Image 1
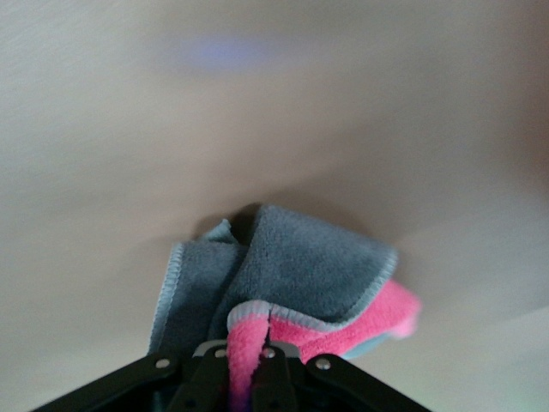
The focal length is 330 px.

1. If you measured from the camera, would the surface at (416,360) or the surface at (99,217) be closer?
the surface at (99,217)
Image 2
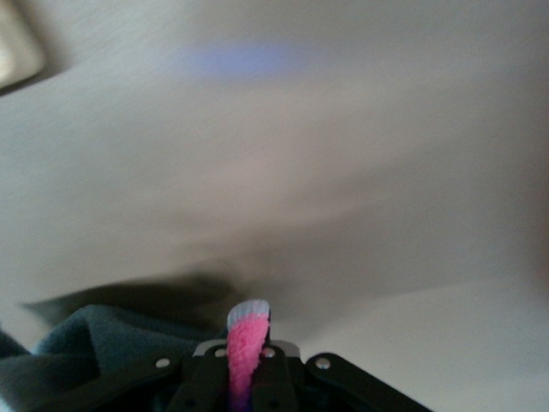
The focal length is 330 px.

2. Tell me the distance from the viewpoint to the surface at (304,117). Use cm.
approx. 12.6 centimeters
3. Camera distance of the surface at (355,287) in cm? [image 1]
approx. 17.2 centimeters
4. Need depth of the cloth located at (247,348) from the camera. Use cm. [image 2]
approx. 12.0 centimeters
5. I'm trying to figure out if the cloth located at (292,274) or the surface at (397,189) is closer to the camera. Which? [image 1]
the cloth located at (292,274)
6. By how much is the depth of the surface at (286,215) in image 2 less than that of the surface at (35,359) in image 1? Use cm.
7.4 centimeters
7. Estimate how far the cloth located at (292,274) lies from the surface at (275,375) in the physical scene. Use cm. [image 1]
approx. 6.8 centimeters
